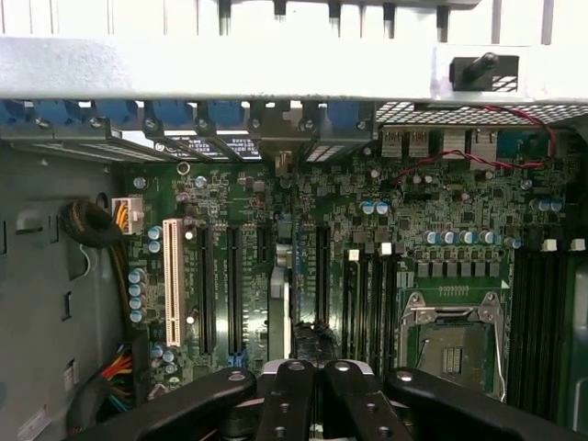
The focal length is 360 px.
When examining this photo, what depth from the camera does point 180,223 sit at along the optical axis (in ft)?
0.79

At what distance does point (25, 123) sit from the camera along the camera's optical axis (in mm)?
135

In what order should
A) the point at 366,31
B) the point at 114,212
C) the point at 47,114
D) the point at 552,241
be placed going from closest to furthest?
the point at 47,114
the point at 114,212
the point at 552,241
the point at 366,31

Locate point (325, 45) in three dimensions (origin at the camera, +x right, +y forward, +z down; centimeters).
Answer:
(0.9, 9.8, -4.9)

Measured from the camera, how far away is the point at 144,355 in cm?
24.4

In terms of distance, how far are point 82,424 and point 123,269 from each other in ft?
0.31

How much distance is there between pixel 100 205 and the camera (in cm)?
23.1

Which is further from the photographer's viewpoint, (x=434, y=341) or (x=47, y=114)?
(x=434, y=341)

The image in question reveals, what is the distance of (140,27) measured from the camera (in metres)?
0.26

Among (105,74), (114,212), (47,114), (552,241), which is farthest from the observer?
(552,241)

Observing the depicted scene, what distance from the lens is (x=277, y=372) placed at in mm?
105

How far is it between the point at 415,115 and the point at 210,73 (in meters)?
0.13

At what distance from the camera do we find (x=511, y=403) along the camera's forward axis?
0.27 meters

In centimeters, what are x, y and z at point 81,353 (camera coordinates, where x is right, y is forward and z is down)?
(-12.2, 20.6, 7.4)

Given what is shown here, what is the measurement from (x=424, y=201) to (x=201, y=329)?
17.9 cm

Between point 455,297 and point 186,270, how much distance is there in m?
0.19

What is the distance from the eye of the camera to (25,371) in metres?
0.16

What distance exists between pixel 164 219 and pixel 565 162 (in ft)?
0.94

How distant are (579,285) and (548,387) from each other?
0.08m

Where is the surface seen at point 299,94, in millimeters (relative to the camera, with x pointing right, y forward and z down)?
(2, 99, -36)

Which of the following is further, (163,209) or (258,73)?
(163,209)

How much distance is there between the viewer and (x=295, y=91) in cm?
9.9

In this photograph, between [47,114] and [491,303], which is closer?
[47,114]
